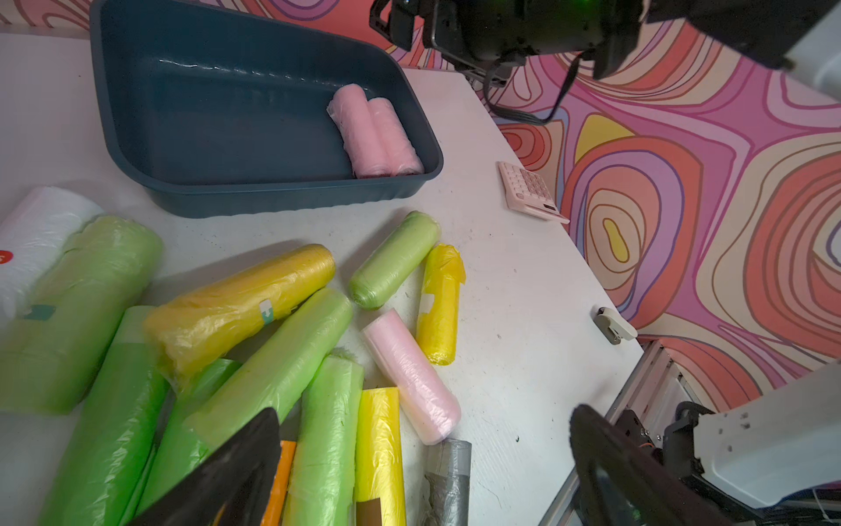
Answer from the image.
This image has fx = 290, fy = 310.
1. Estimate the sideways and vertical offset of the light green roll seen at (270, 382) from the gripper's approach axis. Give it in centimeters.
11.8 centimetres to the left, 9.5 centimetres down
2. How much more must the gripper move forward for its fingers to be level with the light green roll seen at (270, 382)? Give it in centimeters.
10.1 centimetres
